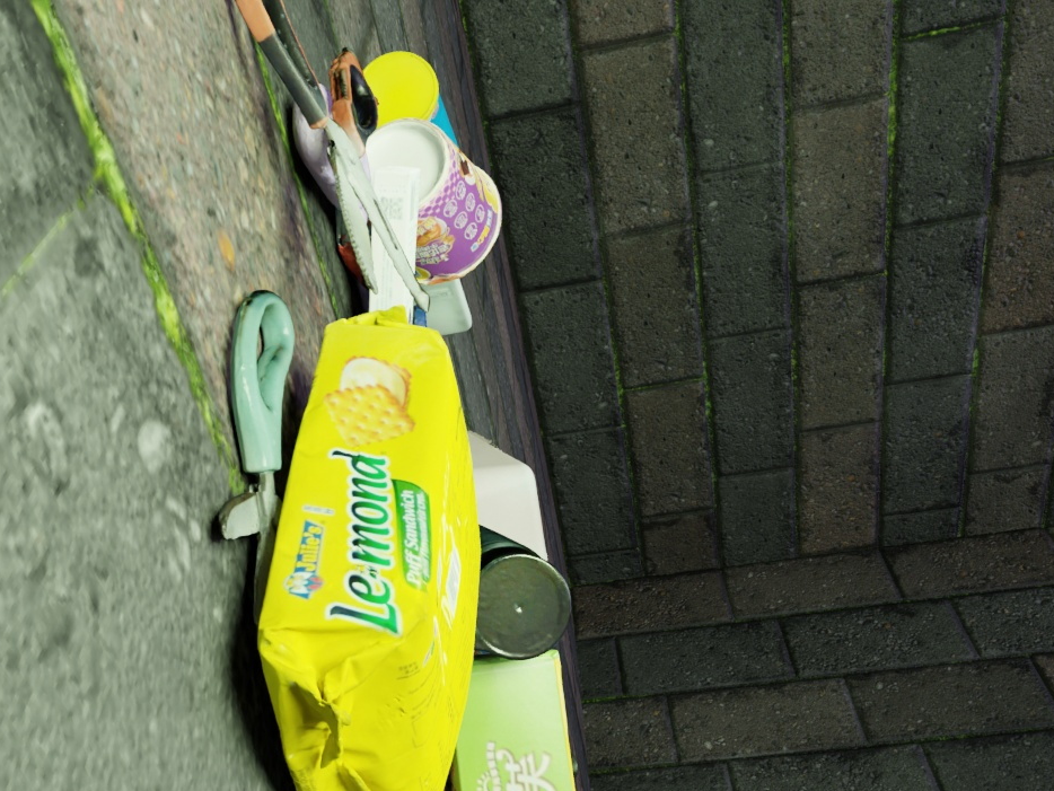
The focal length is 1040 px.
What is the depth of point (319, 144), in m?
0.634
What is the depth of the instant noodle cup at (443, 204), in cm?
81.4
